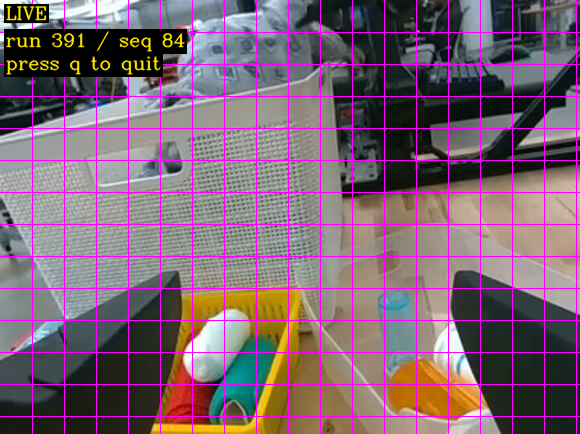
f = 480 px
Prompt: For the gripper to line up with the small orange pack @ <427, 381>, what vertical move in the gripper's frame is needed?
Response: down: 5.3 in

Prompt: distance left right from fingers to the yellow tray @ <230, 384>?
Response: left: 1.6 in

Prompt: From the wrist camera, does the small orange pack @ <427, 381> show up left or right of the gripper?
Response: right

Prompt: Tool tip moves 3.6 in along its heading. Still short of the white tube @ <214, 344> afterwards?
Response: yes

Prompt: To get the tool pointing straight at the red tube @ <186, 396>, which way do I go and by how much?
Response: left: 2.8 in and down: 7.0 in

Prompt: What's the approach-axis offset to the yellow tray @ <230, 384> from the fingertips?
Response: 6.2 in

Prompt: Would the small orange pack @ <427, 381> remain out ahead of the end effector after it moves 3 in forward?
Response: yes

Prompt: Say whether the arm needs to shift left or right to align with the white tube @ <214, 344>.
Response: left

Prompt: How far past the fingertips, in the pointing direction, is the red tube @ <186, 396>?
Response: 6.5 in

